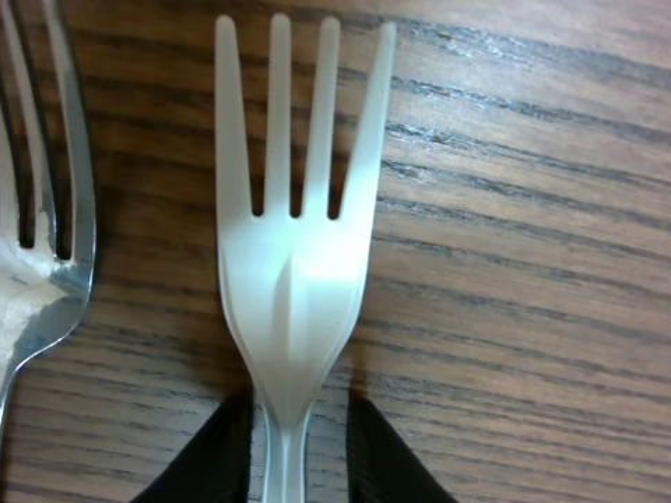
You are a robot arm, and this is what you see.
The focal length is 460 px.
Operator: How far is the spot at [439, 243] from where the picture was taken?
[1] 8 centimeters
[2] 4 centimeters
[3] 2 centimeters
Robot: [1]
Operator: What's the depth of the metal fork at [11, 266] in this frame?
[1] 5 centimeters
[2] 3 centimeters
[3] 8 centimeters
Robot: [3]
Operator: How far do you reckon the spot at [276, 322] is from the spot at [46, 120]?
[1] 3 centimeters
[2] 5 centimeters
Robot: [2]
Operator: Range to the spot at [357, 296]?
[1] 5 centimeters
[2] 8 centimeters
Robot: [2]
